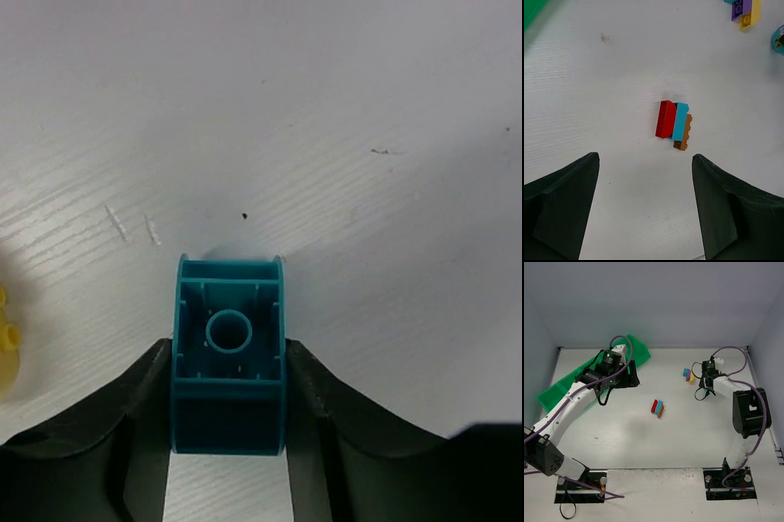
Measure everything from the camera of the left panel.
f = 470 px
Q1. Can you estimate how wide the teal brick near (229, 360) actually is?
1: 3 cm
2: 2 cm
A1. 1

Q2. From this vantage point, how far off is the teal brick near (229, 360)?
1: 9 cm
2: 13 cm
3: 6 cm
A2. 2

